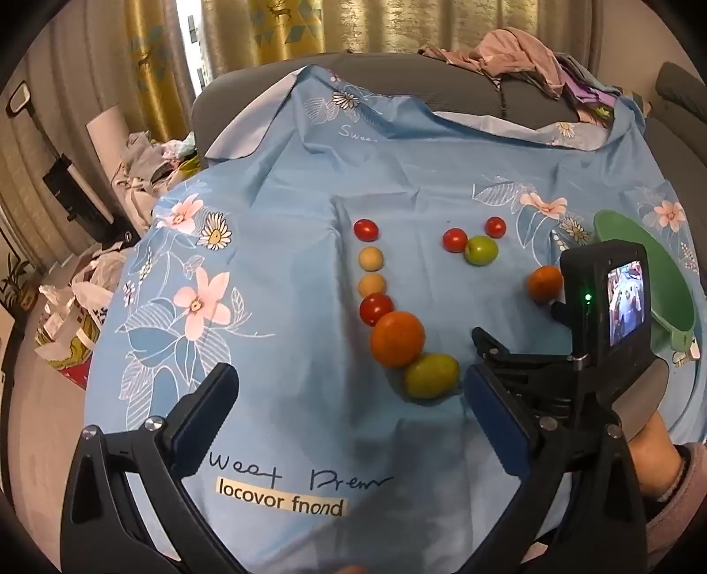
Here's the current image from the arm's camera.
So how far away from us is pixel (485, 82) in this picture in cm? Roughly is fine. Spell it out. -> forty-seven centimetres
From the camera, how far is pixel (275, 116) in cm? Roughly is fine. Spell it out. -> forty-nine centimetres
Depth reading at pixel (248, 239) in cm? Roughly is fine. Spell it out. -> thirty-two centimetres
